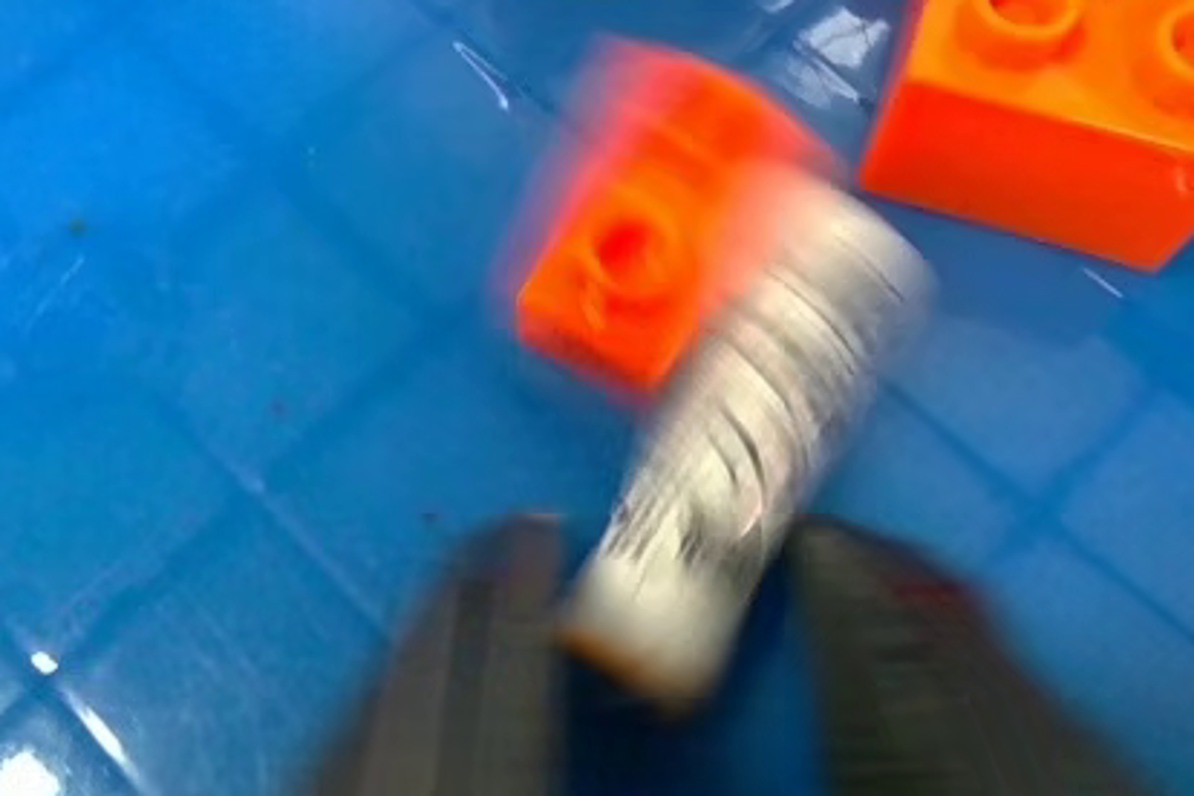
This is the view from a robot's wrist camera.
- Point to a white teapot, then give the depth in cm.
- This photo doesn't show any white teapot.
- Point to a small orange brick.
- x=630, y=261
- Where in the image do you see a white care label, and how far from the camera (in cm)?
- I can't tell, because I don't see any white care label.
